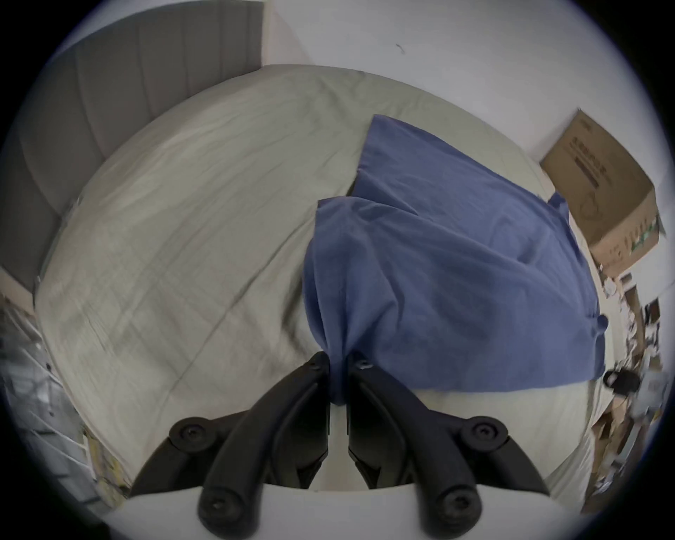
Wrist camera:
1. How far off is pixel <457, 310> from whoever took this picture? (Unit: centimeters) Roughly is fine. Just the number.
14
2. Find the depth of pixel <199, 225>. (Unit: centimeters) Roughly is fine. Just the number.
14
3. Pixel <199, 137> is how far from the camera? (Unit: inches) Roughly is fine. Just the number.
8
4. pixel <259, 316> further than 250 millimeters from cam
No
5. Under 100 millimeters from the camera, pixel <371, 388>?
Yes
